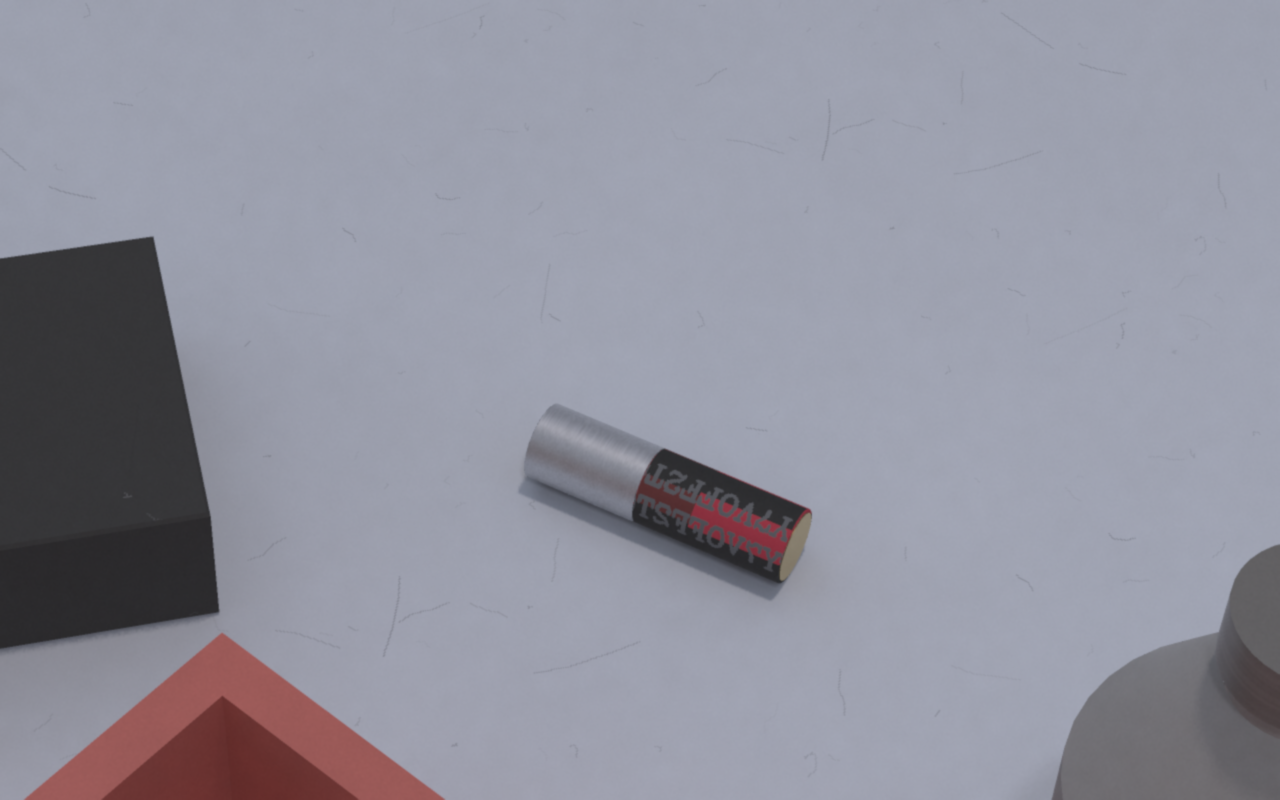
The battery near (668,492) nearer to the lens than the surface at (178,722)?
no

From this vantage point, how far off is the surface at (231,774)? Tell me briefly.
The surface at (231,774) appears at a camera distance of 642mm.

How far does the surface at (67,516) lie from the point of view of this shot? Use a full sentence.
In this image, the depth of the surface at (67,516) is roughly 700mm.

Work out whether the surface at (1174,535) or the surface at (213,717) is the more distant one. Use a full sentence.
Out of the surface at (1174,535) and the surface at (213,717), the one further from the camera is the surface at (1174,535).

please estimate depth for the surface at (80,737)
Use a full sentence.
The z-distance from the camera to the surface at (80,737) is 705mm.

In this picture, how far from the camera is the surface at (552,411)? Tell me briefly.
The surface at (552,411) appears at a camera distance of 748mm.

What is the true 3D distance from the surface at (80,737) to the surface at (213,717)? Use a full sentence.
The estimated distance from the surface at (213,717) to the surface at (80,737) is 91mm.

